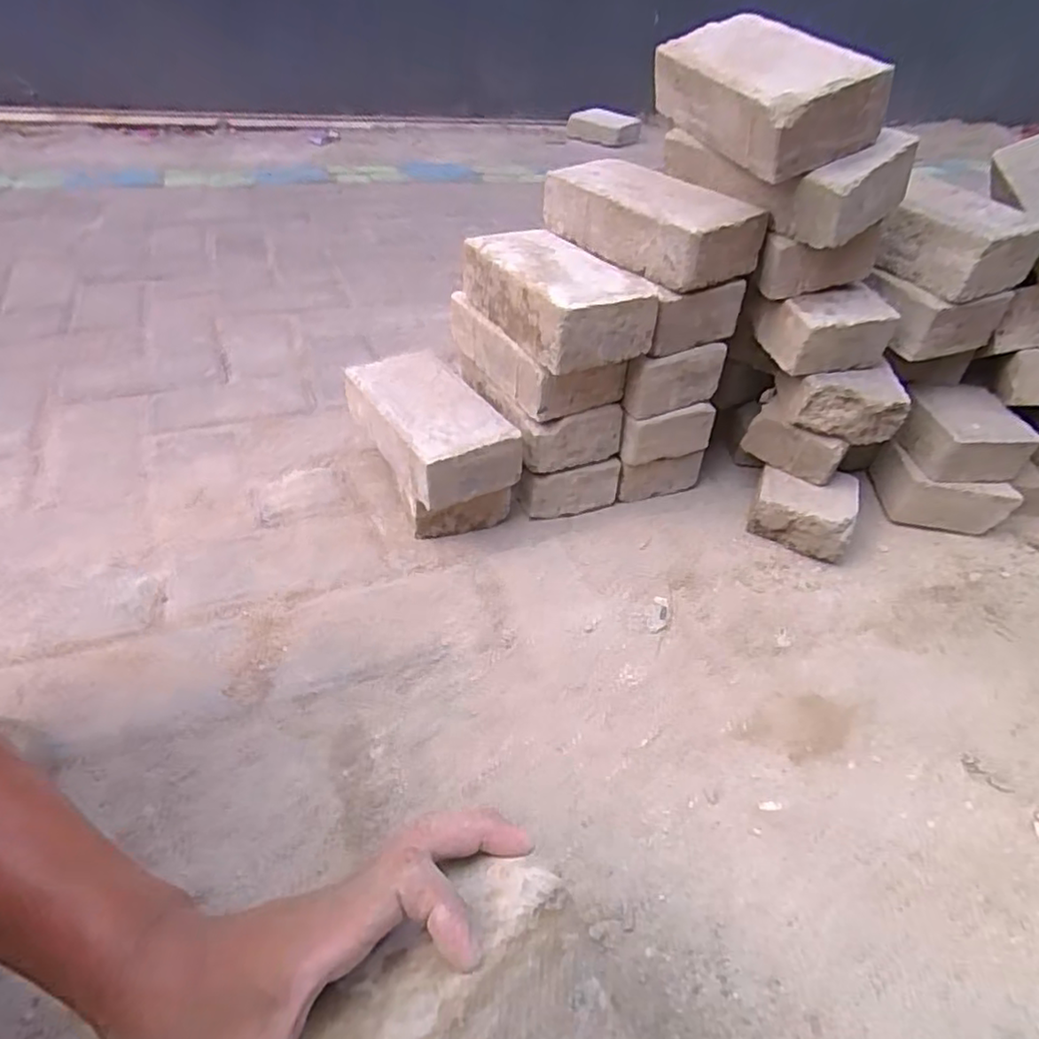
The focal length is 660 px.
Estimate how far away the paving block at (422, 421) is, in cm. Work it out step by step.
Edge pixels: (383, 358), (490, 493)
True span ≈ 18.1 cm
Span in the image = √((490 − 383)² + (493 − 358)²) = 172 px
Depth = focal length × true span ÷ span in the image = 660 × 18.1 ÷ 172 = 69.5 cm
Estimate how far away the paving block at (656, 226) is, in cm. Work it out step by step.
Edge pixels: (543, 188), (756, 263)
True span ≈ 22.9 cm
Span in the image = √((756 − 543)² + (263 − 188)²) = 226 px
Depth = focal length × true span ÷ span in the image = 660 × 22.9 ÷ 226 = 66.9 cm
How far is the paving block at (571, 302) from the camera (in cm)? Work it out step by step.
Edge pixels: (463, 254), (651, 346)
True span ≈ 21.0 cm
Span in the image = √((651 − 463)² + (346 − 254)²) = 209 px
Depth = focal length × true span ÷ span in the image = 660 × 21.0 ÷ 209 = 66.3 cm
